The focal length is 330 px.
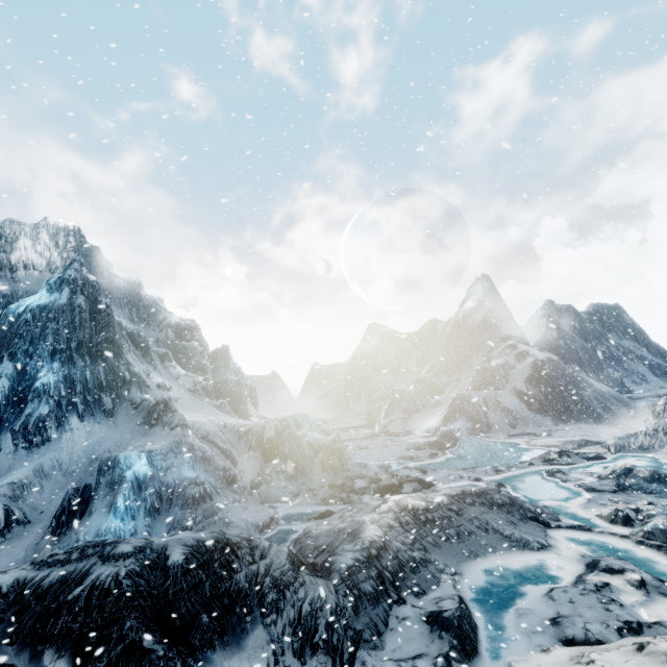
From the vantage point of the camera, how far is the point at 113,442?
21250mm

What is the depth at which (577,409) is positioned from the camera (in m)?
47.4

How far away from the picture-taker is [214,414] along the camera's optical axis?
30.8 m

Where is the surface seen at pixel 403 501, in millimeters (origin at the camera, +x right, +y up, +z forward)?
(3144, -7523, 14906)

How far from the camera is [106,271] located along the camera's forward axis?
138 ft

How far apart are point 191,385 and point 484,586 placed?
31.6m

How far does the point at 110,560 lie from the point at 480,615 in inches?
399

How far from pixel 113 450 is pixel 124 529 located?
25.0 feet

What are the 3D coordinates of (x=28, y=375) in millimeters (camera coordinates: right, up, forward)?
(-19752, -2735, 21609)

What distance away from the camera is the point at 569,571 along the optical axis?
36.3 ft

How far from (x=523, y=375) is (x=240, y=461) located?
160 ft

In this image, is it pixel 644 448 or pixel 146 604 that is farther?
pixel 644 448

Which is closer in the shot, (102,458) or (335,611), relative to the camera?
(335,611)

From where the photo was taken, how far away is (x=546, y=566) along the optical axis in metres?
11.7

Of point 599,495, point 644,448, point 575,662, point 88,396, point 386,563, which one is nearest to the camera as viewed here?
point 575,662

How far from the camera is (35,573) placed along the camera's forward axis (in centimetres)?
816

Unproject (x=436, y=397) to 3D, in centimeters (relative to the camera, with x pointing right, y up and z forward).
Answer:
(2003, -1250, 6506)

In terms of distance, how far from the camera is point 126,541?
9.12 m

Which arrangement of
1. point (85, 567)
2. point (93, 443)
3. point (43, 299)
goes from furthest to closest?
point (43, 299) → point (93, 443) → point (85, 567)

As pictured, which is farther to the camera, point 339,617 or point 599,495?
point 599,495

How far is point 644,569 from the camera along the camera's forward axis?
11234mm

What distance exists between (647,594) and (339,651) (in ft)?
28.5

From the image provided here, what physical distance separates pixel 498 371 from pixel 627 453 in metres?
28.8
